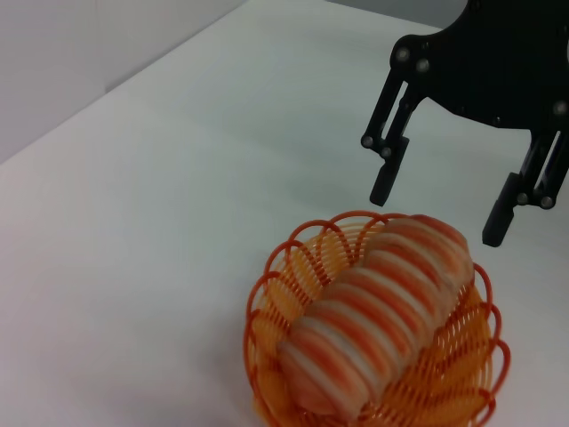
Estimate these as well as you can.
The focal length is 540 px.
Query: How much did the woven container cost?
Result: The photo doesn't show what the container cost, so I can't tell.
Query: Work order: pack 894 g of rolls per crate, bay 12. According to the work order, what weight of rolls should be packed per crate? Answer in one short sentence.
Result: The work order says to pack 894 g of rolls per crate.
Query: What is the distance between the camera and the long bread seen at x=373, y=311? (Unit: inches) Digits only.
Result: 10.5
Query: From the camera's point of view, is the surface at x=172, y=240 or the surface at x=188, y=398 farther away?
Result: surface at x=172, y=240
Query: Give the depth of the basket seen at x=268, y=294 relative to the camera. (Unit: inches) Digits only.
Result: 11.4
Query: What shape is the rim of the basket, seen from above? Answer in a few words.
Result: Round, with looped edges
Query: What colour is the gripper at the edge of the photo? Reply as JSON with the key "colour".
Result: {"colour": "black"}
